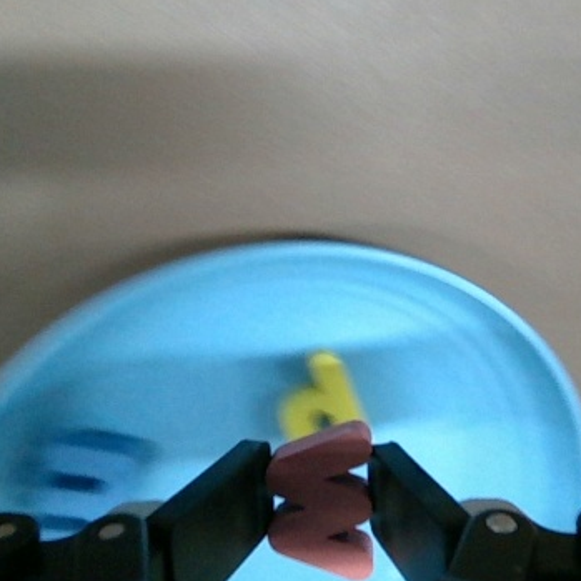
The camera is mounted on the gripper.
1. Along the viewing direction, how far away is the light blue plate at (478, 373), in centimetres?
Relative to the camera, the light blue plate at (478, 373) sits at a depth of 21.1 centimetres.
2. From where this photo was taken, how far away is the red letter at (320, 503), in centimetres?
The red letter at (320, 503) has a depth from the camera of 14.2 centimetres.
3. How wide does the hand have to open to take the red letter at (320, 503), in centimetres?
For the red letter at (320, 503), the width is 1.9 centimetres.
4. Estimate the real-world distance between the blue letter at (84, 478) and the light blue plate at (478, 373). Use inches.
The blue letter at (84, 478) and the light blue plate at (478, 373) sit about 4.9 inches from each other.
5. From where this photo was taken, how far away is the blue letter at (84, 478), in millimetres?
The blue letter at (84, 478) has a depth from the camera of 188 millimetres.
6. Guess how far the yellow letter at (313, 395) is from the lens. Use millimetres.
The distance between the lens and the yellow letter at (313, 395) is 196 millimetres.
